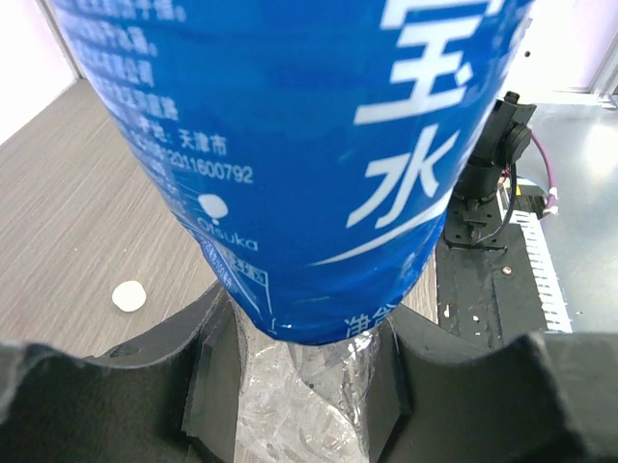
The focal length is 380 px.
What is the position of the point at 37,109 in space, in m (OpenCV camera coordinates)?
(-0.532, -0.242, 0.731)

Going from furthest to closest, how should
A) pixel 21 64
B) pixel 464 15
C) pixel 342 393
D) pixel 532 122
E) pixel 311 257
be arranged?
pixel 21 64
pixel 532 122
pixel 342 393
pixel 311 257
pixel 464 15

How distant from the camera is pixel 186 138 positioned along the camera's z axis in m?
0.049

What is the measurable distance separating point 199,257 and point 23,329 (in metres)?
0.193

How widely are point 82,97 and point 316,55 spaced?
85.3cm

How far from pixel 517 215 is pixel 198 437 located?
19.70 inches

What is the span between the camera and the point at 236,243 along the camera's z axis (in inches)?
2.45

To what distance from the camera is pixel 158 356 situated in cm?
6.8

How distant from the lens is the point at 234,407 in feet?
0.371

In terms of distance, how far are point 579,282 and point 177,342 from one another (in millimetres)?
462

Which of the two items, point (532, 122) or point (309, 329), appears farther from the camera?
point (532, 122)

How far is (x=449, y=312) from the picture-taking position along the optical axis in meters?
0.391

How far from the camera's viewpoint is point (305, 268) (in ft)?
0.211

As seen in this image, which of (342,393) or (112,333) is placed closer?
(342,393)

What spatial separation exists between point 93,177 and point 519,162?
0.632 m

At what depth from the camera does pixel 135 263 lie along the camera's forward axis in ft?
1.469

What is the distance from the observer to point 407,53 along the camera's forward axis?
0.042 m

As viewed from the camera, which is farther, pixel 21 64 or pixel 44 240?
pixel 21 64

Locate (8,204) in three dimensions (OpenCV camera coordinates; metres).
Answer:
(-0.423, -0.040, 0.525)

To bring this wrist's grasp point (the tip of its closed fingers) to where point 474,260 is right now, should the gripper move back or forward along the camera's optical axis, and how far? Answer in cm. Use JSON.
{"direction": "forward", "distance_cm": 28.4}

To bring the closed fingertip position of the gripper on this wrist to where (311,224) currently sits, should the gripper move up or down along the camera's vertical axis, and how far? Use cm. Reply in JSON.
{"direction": "up", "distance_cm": 2.0}

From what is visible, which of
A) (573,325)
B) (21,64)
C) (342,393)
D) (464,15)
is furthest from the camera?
(21,64)

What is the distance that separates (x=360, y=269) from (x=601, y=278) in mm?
465

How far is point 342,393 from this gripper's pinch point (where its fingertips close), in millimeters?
47

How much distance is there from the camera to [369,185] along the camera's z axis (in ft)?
0.175

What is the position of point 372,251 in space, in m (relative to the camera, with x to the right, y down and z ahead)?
(0.010, 0.003, 0.064)

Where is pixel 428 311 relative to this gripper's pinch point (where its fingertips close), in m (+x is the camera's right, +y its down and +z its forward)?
(0.126, 0.062, 0.244)
